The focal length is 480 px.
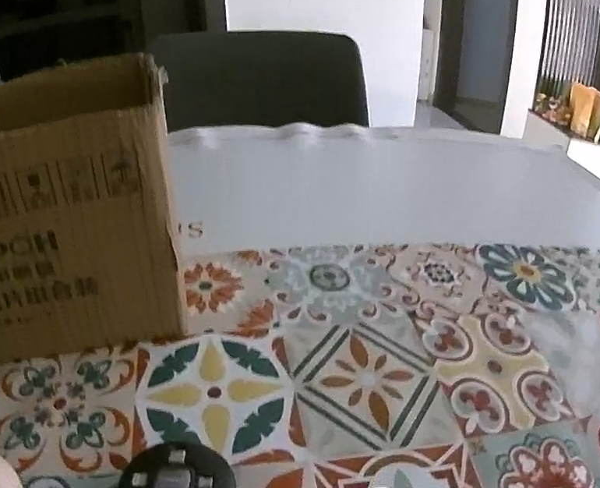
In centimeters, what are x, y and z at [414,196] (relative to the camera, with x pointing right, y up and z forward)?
(11.7, 5.2, 48.6)

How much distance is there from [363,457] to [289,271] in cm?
16.3

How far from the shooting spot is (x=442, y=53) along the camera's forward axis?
3478mm

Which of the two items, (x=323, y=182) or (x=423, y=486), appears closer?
(x=423, y=486)

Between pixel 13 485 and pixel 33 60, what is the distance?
3.13m

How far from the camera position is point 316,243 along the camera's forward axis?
39.6 centimetres

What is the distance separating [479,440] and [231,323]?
0.17m

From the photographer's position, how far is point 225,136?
601mm

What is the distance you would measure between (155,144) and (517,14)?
115.36 inches

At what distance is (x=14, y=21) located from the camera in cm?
240.8

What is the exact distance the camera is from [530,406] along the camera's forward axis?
0.27 metres

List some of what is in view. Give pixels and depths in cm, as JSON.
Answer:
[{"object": "patterned desk", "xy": [544, 380], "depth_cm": 28.8}]

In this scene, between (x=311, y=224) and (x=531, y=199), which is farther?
(x=531, y=199)

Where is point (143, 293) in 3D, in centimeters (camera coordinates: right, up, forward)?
(-8.9, -2.7, 26.5)

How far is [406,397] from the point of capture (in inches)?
10.45

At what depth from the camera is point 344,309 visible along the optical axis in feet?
1.07

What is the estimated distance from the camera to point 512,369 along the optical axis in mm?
293

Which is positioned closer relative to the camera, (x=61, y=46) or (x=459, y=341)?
(x=459, y=341)
